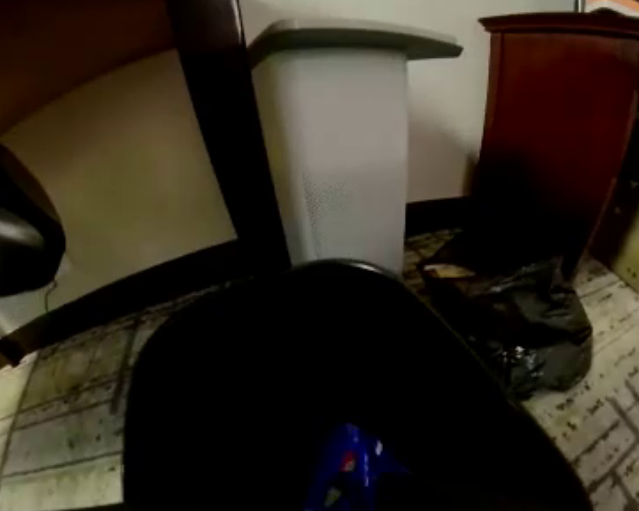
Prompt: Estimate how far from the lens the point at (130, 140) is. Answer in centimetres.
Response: 58.6 cm or so.

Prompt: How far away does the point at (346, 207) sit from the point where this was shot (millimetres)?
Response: Approximately 506 mm.

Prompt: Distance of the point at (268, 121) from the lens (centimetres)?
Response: That's 45.6 cm.

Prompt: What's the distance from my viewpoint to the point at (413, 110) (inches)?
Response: Somewhere near 28.2 in.

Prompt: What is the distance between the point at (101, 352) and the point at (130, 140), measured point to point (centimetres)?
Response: Straight line: 55.8 cm.

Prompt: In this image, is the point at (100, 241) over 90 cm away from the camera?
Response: nope

